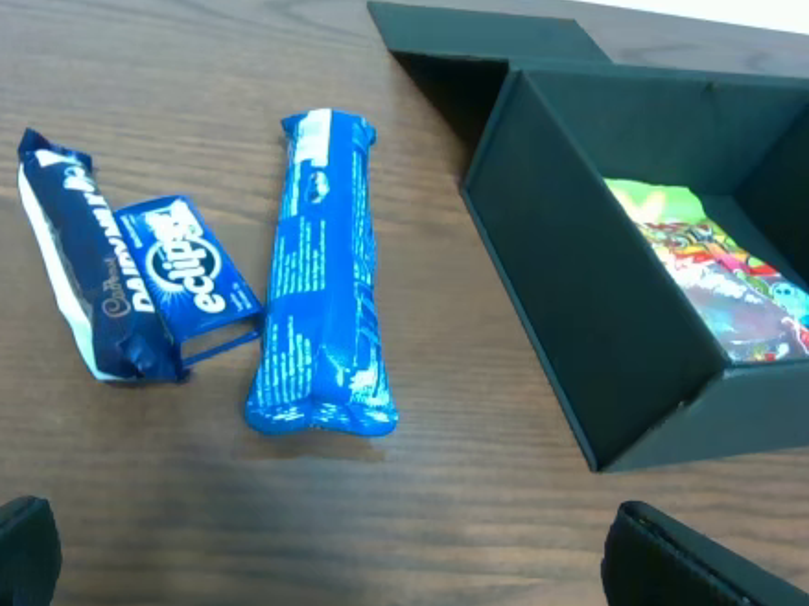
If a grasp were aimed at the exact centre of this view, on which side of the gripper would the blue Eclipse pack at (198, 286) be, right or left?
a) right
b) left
b)
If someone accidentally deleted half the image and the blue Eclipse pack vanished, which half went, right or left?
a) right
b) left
b)
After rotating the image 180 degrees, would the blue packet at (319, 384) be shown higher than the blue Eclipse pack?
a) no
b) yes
b)
